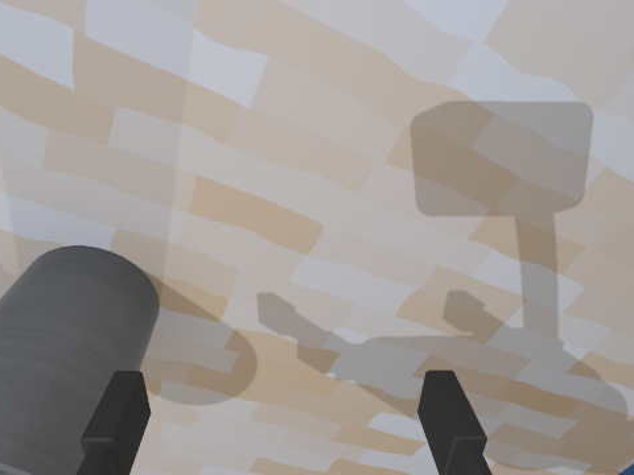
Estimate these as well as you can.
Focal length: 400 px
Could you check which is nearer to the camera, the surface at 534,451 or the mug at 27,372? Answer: mug at 27,372
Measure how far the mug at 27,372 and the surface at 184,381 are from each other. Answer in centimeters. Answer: 12.0
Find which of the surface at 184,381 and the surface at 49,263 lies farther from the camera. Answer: surface at 184,381
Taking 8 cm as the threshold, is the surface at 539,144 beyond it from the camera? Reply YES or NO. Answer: YES
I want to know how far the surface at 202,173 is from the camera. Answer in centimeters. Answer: 16.9
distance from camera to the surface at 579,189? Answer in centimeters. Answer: 19.4
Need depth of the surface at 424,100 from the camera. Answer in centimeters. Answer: 16.5
